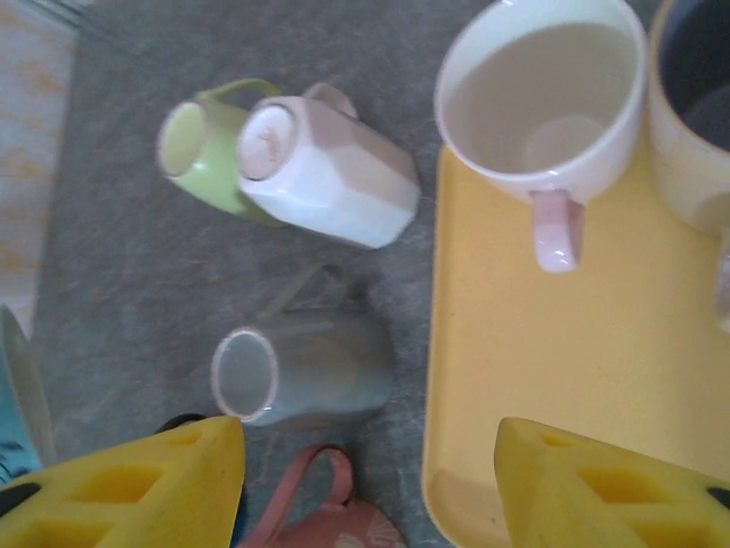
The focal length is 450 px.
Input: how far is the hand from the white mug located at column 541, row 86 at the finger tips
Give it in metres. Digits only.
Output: 0.205
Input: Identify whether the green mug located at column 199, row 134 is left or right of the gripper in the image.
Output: left
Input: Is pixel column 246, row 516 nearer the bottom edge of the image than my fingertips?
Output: Yes.
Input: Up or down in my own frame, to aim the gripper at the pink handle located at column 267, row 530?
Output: down
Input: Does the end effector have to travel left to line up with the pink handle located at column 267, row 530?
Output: Yes.
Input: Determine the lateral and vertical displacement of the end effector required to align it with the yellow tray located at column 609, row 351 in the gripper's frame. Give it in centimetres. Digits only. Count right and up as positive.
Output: (13.0, -7.2)
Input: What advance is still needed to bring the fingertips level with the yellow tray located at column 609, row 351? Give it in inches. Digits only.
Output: 5.0
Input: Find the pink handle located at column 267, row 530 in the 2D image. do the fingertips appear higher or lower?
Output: Higher.
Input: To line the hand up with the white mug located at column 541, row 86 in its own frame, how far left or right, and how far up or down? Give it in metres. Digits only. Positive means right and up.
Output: (0.087, 0.058)
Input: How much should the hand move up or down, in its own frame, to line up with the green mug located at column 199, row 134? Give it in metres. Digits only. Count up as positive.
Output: 0.024
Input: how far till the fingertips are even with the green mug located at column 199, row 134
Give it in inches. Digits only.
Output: 9.5
